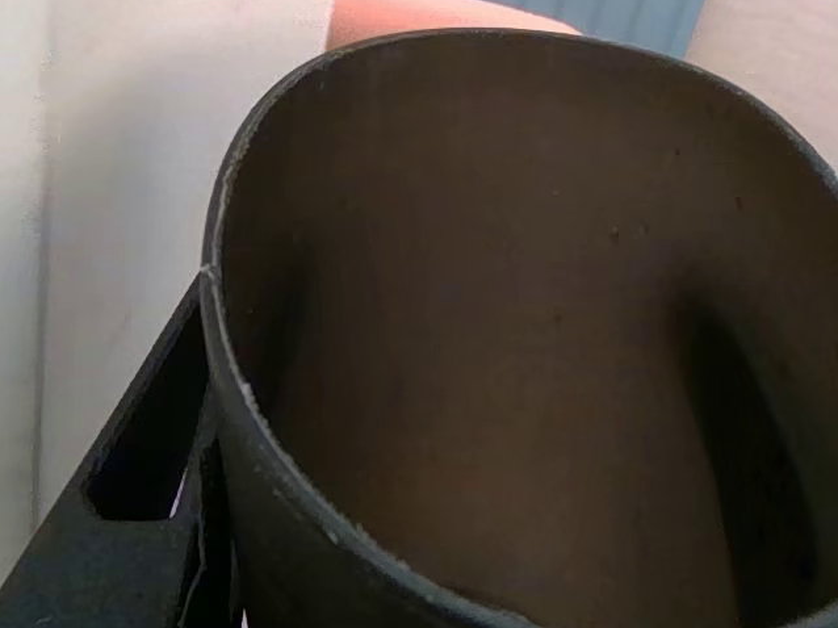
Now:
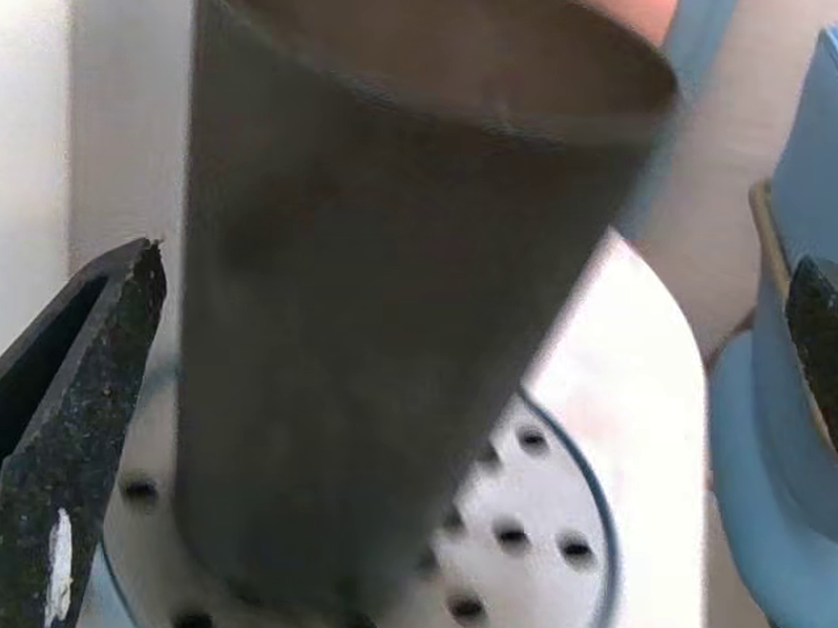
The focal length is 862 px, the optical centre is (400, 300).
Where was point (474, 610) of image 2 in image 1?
out of view
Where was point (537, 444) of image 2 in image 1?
hidden
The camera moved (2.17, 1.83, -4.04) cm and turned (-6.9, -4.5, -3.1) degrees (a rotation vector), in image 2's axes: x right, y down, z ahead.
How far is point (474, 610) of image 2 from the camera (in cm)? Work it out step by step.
In image 1: out of view, so can't triangulate
Estimated depth ≈ 20.2 cm
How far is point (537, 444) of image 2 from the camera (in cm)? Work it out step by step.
In image 1: hidden, so can't triangulate
Estimated depth ≈ 25.1 cm
